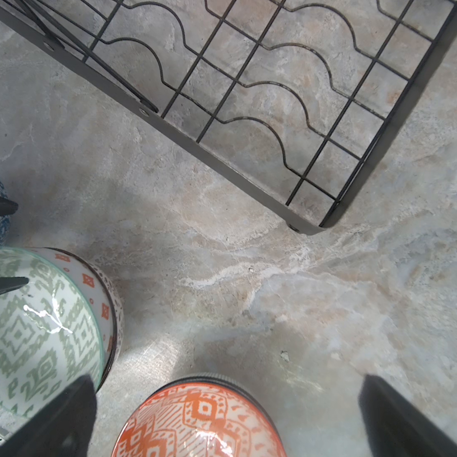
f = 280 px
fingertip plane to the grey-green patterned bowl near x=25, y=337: 100 mm
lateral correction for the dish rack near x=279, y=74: 49 mm right
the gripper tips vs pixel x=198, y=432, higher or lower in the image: higher
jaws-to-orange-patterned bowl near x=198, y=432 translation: 16 mm left; 81 mm down; 34 mm forward
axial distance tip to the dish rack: 223 mm
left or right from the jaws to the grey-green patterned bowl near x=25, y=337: left
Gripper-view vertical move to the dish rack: up
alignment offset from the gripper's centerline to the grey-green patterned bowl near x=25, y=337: 156 mm left; 81 mm down
